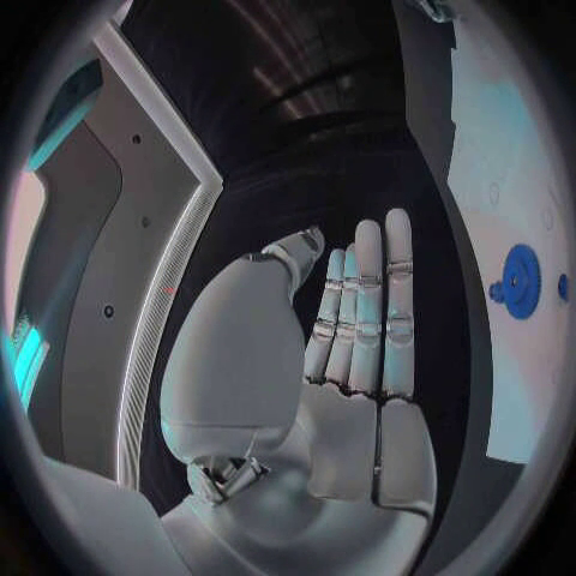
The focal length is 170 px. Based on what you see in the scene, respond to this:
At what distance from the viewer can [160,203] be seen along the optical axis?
1.122 metres

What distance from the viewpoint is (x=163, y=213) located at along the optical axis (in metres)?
1.151

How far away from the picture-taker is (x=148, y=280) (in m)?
1.052

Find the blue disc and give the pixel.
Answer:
(521, 280)
